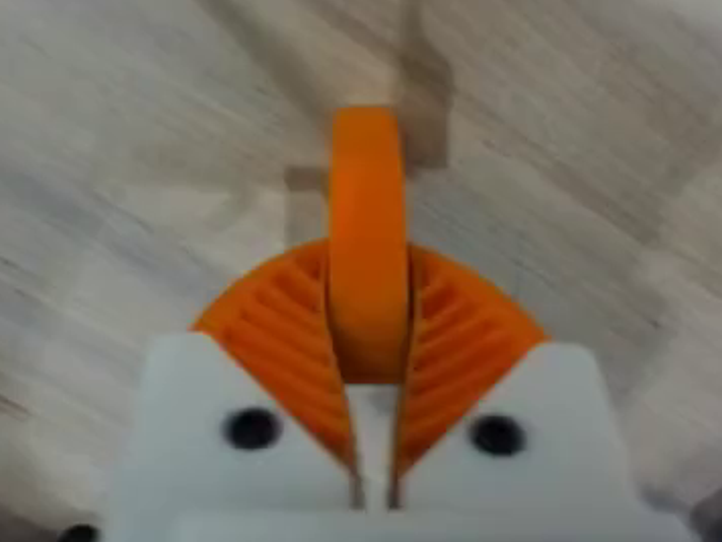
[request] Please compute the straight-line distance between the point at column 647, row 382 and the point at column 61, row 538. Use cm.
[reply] Around 26.0 centimetres.
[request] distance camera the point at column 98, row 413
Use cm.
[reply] It's about 30.0 centimetres away.
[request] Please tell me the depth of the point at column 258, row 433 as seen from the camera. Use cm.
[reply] Looks like 14.3 centimetres.
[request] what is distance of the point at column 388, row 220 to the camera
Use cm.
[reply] I'd say 18.5 centimetres.
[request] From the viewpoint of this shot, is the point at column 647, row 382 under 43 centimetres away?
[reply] Yes.
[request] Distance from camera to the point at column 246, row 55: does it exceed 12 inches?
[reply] No.
